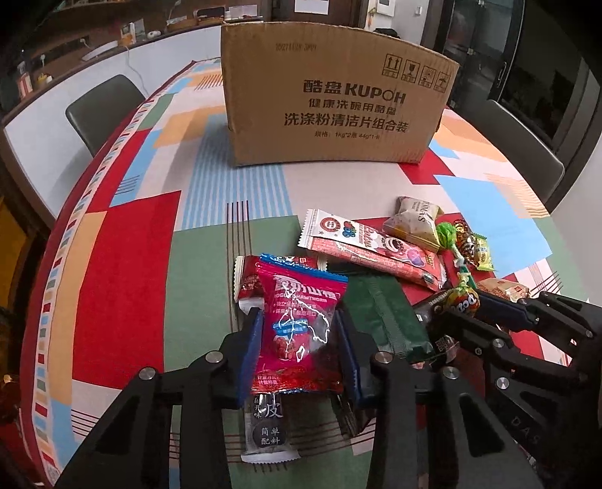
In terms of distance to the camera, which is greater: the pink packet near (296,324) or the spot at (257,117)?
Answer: spot at (257,117)
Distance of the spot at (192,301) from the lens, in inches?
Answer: 5.8
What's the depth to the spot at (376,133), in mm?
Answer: 208
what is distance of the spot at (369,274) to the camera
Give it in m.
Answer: 0.155
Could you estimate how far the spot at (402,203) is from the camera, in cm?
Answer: 18.9
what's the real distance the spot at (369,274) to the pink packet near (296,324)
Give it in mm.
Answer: 73
